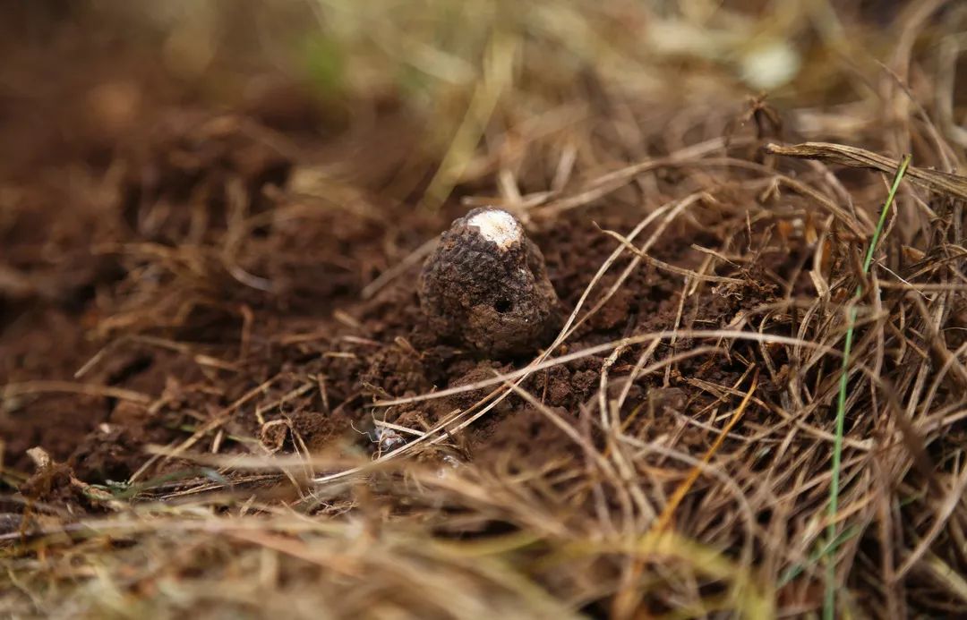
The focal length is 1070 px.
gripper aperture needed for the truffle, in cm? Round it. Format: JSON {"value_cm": 3}
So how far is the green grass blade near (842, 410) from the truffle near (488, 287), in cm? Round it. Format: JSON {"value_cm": 9}
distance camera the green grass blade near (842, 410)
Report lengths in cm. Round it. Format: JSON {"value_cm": 23}
